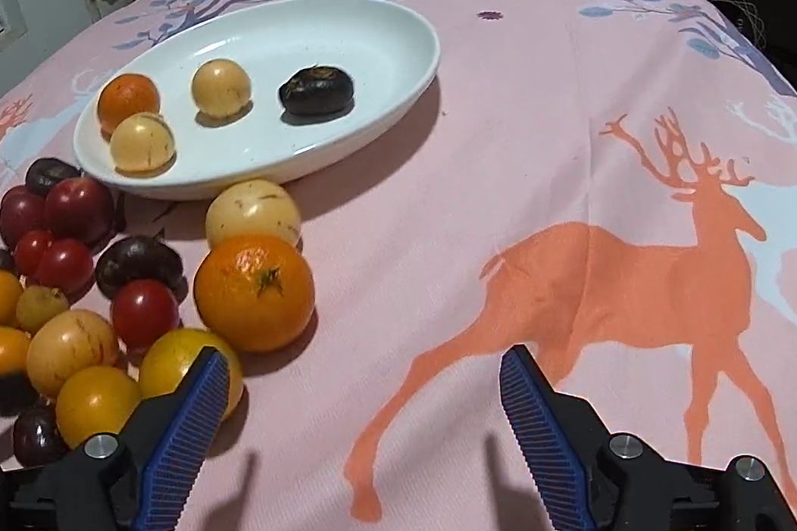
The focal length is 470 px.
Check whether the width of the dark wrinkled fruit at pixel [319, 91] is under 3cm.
no

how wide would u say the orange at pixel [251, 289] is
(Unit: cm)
4.5cm

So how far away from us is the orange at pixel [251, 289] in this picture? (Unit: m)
0.156m

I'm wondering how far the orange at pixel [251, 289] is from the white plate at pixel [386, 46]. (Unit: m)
0.241m

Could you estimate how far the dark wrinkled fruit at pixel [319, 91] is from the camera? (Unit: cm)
26.7cm

